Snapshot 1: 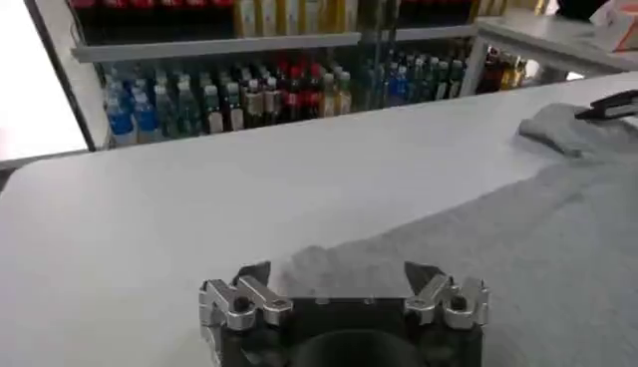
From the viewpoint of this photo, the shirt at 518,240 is 28 cm away.
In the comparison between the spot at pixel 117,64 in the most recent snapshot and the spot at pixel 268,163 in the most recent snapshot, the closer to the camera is the spot at pixel 268,163 in the most recent snapshot.
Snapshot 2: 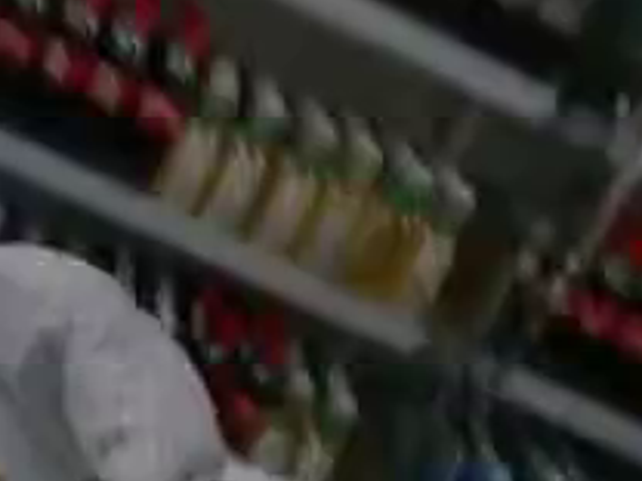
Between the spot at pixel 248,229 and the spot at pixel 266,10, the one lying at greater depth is the spot at pixel 266,10.
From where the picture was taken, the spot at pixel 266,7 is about 165 cm away.
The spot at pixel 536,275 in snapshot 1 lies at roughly 25 cm from the camera.
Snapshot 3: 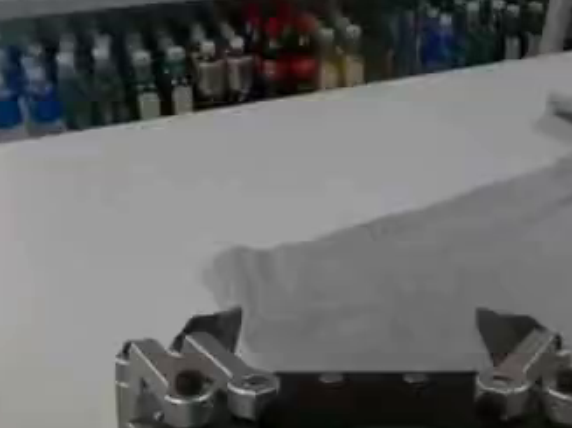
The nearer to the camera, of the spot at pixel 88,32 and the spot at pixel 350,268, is the spot at pixel 350,268.
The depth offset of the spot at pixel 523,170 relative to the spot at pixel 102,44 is -79 cm.
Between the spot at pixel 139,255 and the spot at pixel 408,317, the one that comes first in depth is the spot at pixel 408,317.
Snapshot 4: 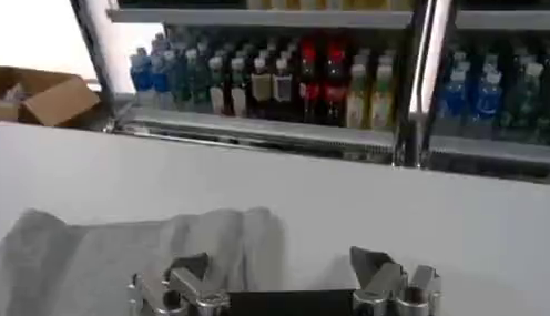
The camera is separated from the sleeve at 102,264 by 23 cm.
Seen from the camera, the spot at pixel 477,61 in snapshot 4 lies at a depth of 102 cm.
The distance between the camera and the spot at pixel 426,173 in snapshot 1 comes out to 35 cm.
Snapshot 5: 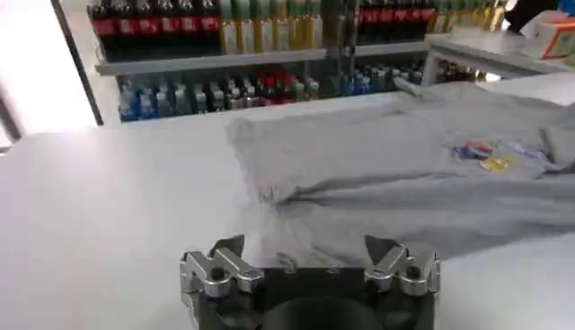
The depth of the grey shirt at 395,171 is 35 cm.
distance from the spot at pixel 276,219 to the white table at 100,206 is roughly 18 cm
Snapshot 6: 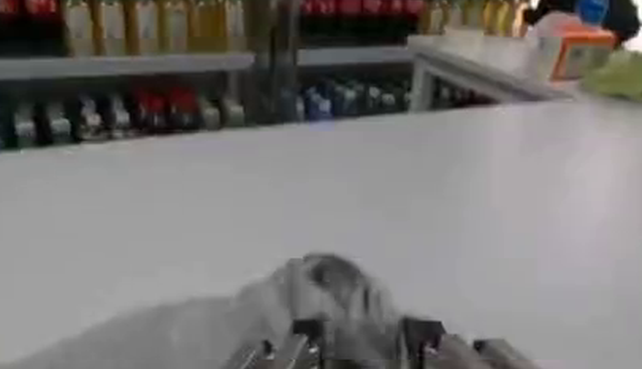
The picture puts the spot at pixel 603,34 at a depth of 104 cm.
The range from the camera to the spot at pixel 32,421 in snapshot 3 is 29 cm.
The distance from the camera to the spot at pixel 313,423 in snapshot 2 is 152 cm.
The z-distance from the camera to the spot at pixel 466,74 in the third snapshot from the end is 97 cm.
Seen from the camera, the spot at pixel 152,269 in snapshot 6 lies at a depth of 37 cm.
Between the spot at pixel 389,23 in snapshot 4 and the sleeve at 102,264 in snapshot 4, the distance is 89 cm.
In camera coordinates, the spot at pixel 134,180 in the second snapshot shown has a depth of 138 cm.
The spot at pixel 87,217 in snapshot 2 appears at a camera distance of 156 cm.
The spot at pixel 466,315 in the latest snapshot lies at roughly 34 cm from the camera.
